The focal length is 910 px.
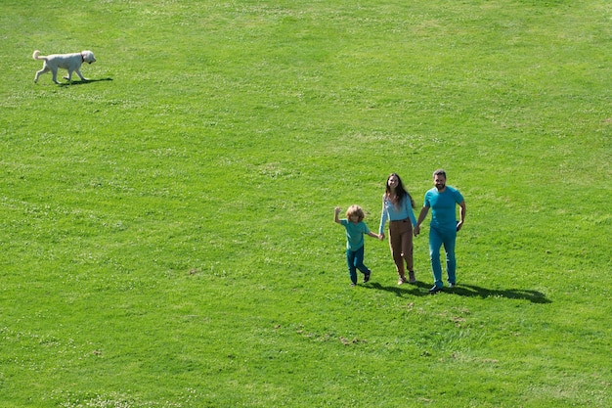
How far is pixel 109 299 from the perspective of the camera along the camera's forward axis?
2167 cm

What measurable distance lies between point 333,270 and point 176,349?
5.14 meters

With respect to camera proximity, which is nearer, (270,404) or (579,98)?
(270,404)

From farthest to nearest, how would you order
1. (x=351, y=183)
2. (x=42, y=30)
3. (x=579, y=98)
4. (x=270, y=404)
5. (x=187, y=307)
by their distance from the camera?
(x=42, y=30) → (x=579, y=98) → (x=351, y=183) → (x=187, y=307) → (x=270, y=404)

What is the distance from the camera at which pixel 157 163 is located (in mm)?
29734

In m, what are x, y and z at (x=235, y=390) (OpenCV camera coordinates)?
(-1.40, 3.68, 17.98)

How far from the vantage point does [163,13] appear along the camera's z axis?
4412 cm

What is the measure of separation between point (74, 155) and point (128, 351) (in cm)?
1264

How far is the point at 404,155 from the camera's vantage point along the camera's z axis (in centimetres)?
3000

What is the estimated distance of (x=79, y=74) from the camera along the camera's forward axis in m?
36.4

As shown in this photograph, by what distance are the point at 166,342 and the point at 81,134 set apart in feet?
46.4

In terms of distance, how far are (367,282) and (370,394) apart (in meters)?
4.75

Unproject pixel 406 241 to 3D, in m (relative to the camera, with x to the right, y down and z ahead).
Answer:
(2.33, 0.86, 21.25)

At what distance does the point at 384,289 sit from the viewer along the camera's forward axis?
71.1 feet

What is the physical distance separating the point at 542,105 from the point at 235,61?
12779 millimetres

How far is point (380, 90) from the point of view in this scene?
116 ft

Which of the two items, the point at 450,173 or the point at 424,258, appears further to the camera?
the point at 450,173

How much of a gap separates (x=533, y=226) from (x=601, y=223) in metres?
1.90

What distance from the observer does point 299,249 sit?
24.2 meters

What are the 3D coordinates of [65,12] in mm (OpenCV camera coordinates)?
(-11712, -9312, 44375)

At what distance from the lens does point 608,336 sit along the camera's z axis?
63.5 ft

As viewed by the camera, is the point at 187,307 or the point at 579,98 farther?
the point at 579,98

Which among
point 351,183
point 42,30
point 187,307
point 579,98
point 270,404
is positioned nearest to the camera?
point 270,404
